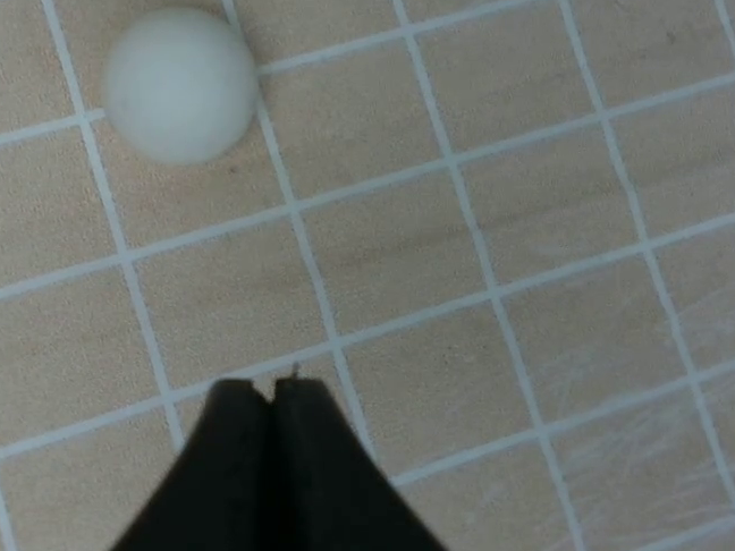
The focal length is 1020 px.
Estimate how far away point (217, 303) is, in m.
0.274
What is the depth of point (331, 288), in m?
0.280
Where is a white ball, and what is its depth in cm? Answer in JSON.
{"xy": [178, 68], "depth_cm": 24.7}
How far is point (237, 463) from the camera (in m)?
0.094
